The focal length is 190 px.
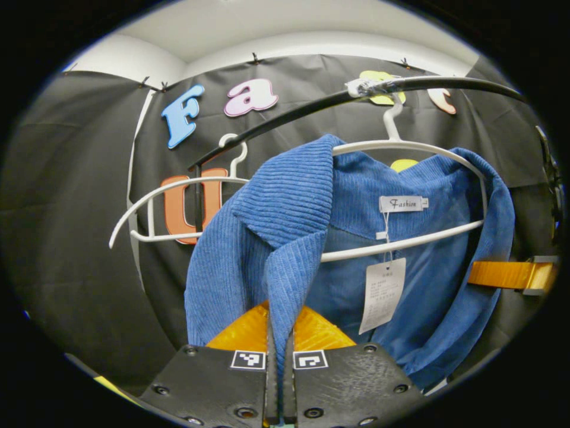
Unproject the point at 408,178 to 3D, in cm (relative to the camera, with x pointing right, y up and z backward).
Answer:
(12.7, 4.2, -16.1)

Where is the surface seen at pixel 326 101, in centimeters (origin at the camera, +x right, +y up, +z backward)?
(4.6, 13.8, -16.8)

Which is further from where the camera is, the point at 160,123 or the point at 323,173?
the point at 160,123

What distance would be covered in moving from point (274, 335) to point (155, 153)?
85.5 centimetres

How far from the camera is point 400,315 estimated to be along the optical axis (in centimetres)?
15.7

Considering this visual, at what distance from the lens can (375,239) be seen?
14.1 cm

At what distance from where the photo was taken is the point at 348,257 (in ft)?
0.433

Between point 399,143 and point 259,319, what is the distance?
0.183 meters

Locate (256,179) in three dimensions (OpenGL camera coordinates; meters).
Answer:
(-0.020, 0.028, -0.133)

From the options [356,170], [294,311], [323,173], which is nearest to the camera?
[294,311]

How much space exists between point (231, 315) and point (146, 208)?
73.3 centimetres

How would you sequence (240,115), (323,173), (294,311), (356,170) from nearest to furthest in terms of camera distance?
(294,311) → (323,173) → (356,170) → (240,115)

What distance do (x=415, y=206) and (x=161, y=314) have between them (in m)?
0.982

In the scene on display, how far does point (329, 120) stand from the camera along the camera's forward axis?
55.5 cm

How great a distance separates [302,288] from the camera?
104mm

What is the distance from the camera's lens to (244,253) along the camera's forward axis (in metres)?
0.129

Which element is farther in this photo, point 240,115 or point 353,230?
point 240,115

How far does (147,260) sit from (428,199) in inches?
35.32

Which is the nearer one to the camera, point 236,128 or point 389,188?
point 389,188

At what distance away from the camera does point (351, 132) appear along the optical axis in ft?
1.770

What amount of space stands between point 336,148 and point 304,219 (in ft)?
0.228

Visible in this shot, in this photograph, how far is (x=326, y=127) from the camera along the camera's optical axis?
0.556 metres

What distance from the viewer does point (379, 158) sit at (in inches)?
20.28
